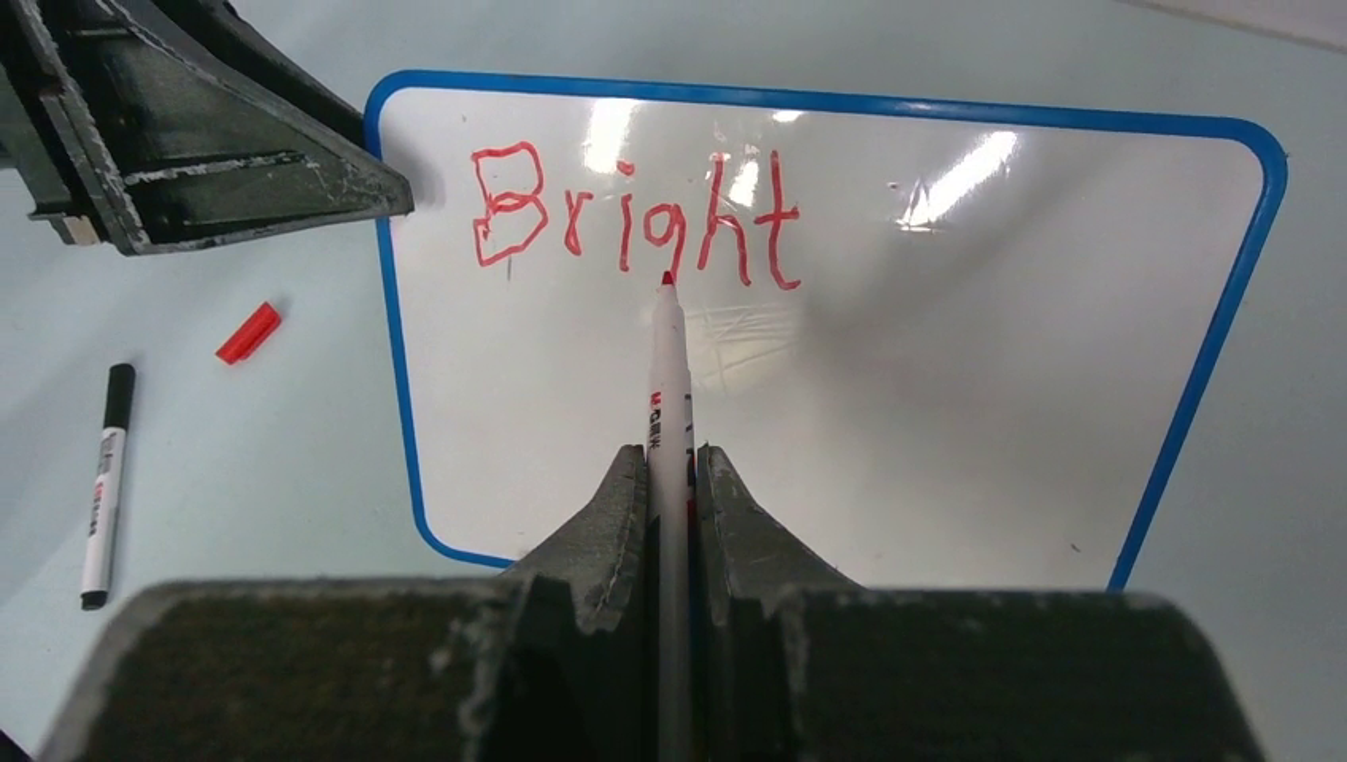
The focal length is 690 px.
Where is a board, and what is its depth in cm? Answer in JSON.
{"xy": [961, 269], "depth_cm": 21.7}
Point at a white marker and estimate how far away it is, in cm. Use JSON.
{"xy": [124, 373], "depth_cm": 39.2}
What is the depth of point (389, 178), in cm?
23.2
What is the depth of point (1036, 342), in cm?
22.2
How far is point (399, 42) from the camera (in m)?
0.517
